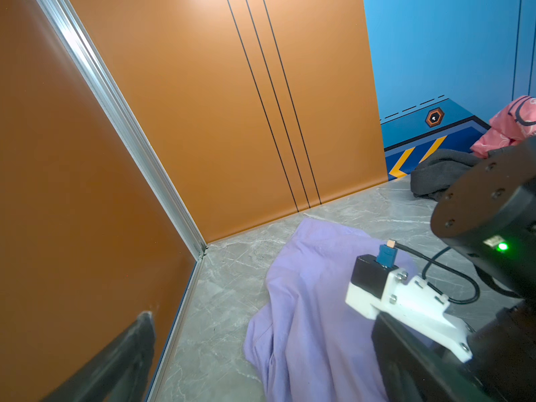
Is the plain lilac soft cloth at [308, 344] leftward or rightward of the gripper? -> Right
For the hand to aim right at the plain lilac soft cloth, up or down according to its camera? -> Down
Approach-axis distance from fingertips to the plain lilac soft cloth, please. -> 119 mm
